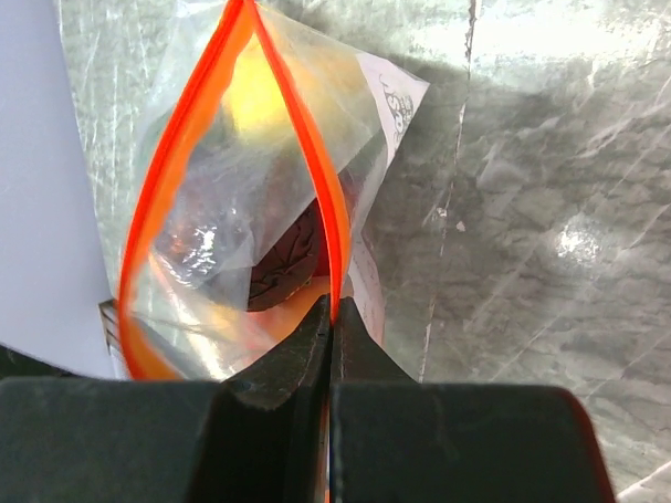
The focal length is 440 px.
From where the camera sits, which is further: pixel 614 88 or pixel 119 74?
pixel 119 74

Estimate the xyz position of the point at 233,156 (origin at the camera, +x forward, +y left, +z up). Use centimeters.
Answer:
(21.5, 5.0, 4.7)

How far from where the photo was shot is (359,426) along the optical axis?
0.104 feet

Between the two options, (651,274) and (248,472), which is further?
(651,274)

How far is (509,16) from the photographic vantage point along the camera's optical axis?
0.596 ft

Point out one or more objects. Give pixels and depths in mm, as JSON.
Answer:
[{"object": "bag", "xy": [244, 188], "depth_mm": 209}]

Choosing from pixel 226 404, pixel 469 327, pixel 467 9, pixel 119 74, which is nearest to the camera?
pixel 226 404

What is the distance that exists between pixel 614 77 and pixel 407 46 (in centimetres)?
9.7

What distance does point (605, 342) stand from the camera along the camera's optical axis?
19.2cm

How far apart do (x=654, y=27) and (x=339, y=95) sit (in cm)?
12.0

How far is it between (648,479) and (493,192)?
0.152 m

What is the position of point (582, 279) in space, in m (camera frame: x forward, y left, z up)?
(0.191, -0.112, -0.012)

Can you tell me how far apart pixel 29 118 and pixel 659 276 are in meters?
0.632

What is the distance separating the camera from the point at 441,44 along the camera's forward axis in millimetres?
205

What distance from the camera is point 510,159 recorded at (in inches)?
7.82

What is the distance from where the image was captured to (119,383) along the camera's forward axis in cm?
3.5

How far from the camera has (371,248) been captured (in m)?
0.271

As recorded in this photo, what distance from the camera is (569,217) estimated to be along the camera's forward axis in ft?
0.615
